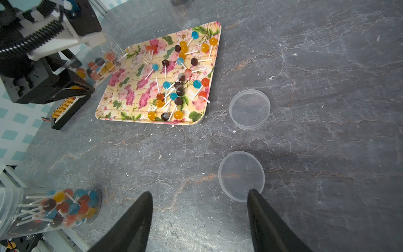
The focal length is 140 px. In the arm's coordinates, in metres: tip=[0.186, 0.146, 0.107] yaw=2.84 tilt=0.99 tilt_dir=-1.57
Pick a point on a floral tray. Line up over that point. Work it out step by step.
Floral tray: pixel (122, 104)
Where the gripper would land: (231, 200)
Error right in the picture ≈ -0.240 m
Error up in the picture ≈ 0.187 m
Picture right, in the arm's axes = (cos(yaw), sin(yaw)) = (cos(2.84), sin(2.84)) = (-0.955, 0.297)
Picture up, in the arm's axes = (-sin(yaw), cos(yaw)) = (-0.297, -0.955)
Move = error right × picture right + error up × picture up = -0.240 × (-0.955, 0.297) + 0.187 × (-0.297, -0.955) = (0.174, -0.250) m
Goal = tip + move = (0.186, 0.146) + (0.174, -0.250) = (0.360, -0.104) m
Length of the move = √(0.174² + (-0.250)²) = 0.305 m
Lined up already (within 0.02 m)? 0.305 ≥ 0.02, so no
